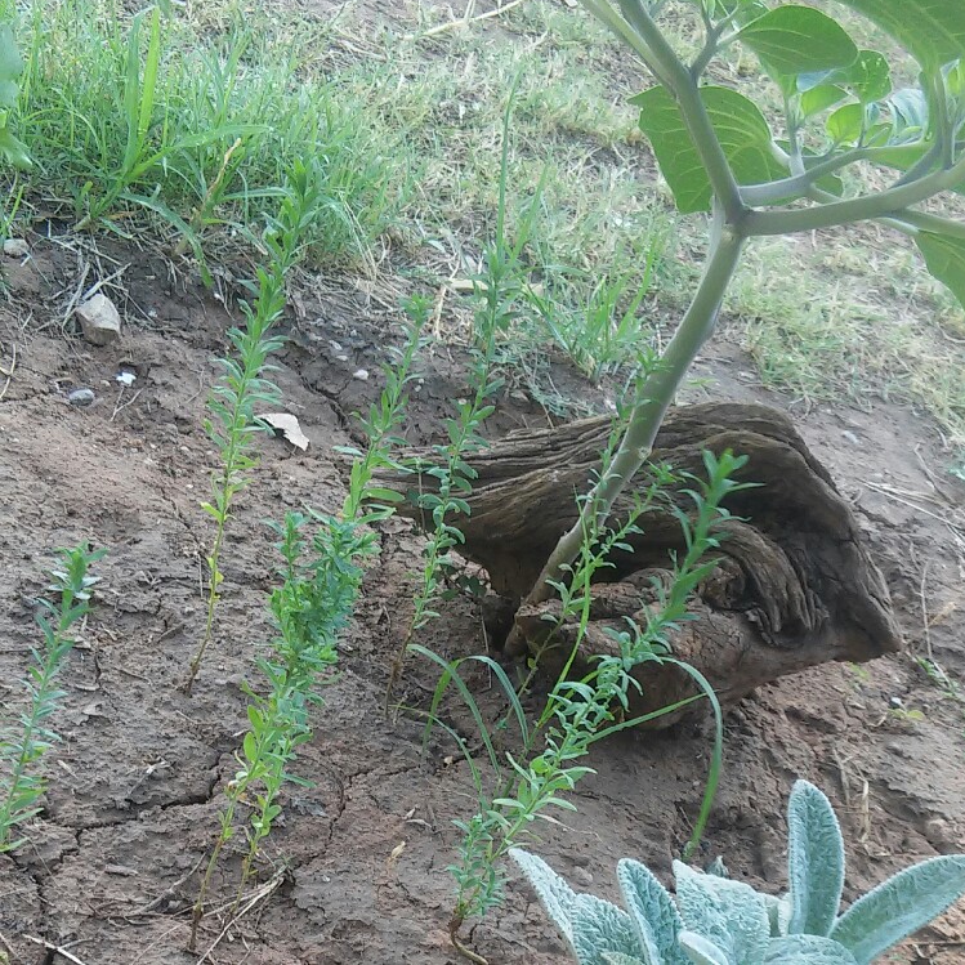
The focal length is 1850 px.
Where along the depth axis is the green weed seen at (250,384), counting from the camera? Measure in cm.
About 98.9 cm
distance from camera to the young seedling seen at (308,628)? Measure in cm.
About 90.5 cm
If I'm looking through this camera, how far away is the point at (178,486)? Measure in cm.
About 119.1 cm
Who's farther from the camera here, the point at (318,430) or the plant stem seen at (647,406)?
The point at (318,430)
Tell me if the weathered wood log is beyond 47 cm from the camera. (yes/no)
Yes
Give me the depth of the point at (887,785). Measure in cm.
About 116.5 cm
